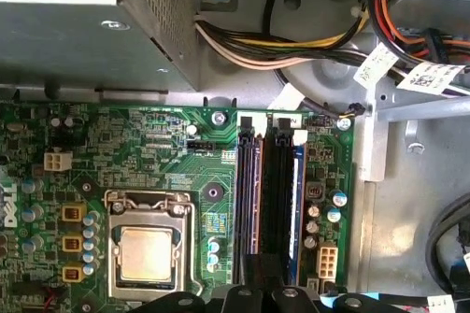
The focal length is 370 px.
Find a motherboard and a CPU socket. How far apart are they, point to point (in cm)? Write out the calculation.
Motherboard: pixel (86, 212), depth: about 21.9 cm
CPU socket: pixel (150, 223), depth: about 21.5 cm
Offset in the image plane: about 4.0 cm
Depth offset = 21.9 - 21.5 = 0.4 cm
Straight-line distance = sqrt(offset in the image plane^2 + depth offset^2) = sqrt(4.0^2 + 0.4^2) = 4.0 cm
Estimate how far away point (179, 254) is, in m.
0.217
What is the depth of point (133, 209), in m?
0.215
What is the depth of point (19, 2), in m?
0.071
